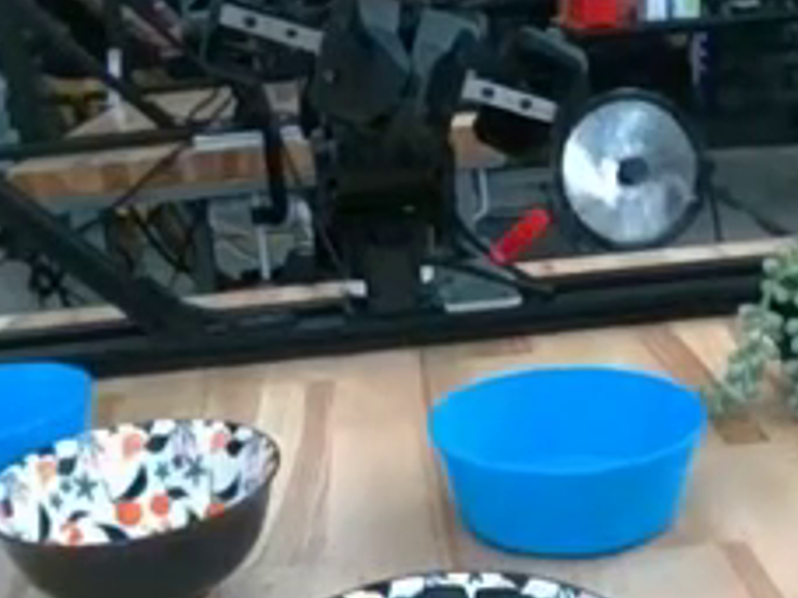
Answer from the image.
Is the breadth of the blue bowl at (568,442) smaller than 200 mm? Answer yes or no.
yes
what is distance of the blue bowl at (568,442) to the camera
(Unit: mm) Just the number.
532
